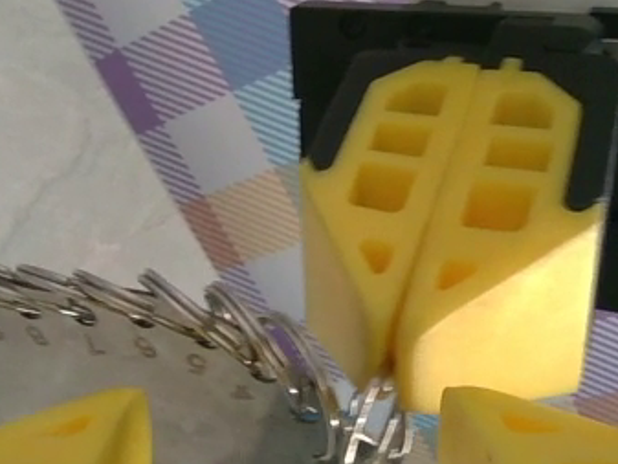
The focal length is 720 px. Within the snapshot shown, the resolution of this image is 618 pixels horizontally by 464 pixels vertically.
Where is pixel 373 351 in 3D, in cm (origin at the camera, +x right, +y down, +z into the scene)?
(0.9, 1.7, 10.6)

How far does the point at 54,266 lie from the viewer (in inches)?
21.29

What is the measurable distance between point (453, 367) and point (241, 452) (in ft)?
0.124

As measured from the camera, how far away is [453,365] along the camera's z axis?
4.20 inches

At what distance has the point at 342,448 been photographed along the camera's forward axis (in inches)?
4.49

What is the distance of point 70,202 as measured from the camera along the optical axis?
571mm

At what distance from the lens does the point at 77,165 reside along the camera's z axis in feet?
1.938

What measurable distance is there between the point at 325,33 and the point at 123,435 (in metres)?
0.110

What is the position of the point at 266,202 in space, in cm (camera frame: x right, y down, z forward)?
(-4.4, -3.1, 75.2)

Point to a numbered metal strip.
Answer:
(88, 369)

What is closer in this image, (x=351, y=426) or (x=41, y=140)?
(x=351, y=426)

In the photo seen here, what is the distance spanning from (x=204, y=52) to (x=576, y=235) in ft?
2.033

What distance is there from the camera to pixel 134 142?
66.5 cm

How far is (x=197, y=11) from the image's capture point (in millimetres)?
666

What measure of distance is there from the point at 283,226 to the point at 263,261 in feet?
0.170

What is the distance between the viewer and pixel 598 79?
0.129 meters

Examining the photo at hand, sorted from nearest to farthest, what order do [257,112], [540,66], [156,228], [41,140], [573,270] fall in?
[573,270] < [540,66] < [41,140] < [156,228] < [257,112]

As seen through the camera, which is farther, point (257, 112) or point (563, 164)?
point (257, 112)
